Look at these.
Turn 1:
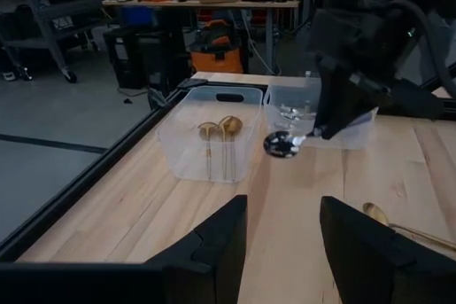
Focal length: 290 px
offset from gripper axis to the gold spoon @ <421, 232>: Right by 19.4 cm and down by 15.6 cm
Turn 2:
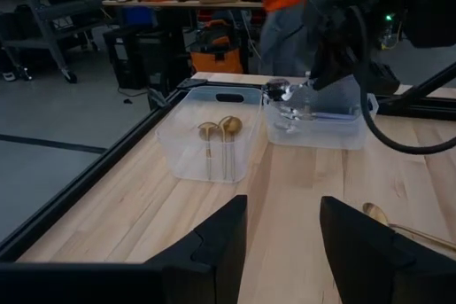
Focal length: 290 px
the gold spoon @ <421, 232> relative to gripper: Right by 19.4 cm, down by 15.6 cm and forward by 21.9 cm
